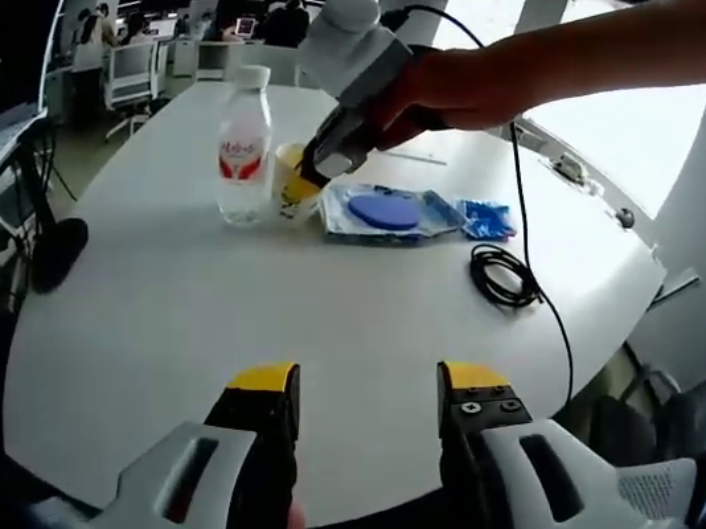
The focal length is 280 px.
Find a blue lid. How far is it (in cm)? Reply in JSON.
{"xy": [382, 212], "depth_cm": 37.1}
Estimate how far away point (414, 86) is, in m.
0.164
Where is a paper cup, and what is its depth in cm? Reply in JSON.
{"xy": [295, 195], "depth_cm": 26.3}
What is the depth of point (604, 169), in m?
1.754
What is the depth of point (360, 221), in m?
0.351
